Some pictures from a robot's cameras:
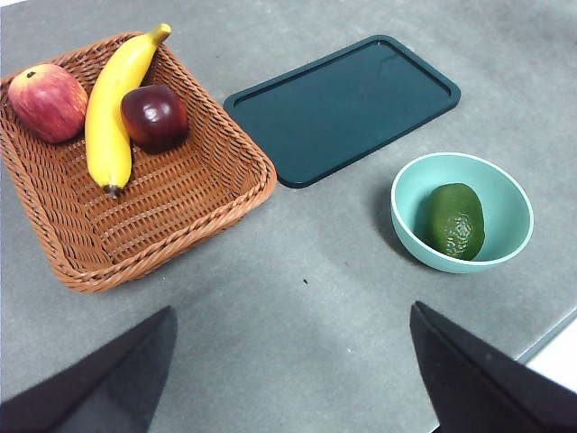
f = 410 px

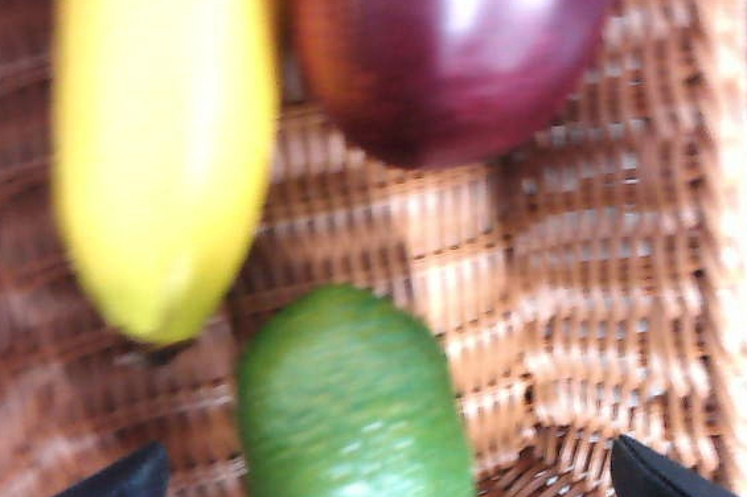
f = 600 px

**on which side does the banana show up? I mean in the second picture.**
left

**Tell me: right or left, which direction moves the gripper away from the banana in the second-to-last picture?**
right

